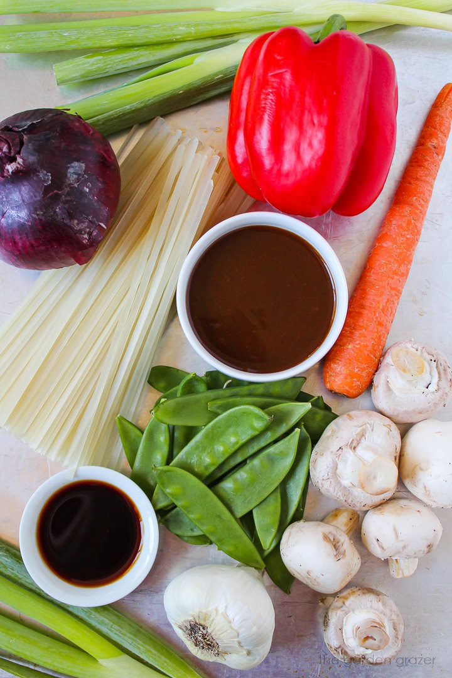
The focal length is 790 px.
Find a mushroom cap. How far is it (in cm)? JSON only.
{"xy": [356, 457], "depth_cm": 42.0}
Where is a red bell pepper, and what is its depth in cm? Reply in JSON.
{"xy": [312, 122], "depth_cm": 40.0}
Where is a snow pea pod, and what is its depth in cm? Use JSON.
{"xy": [201, 401], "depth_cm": 44.1}
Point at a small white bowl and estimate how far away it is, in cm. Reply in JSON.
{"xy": [286, 226], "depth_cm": 43.4}
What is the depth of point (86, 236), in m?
0.42
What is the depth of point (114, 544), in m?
0.44
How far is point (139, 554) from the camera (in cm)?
43.6
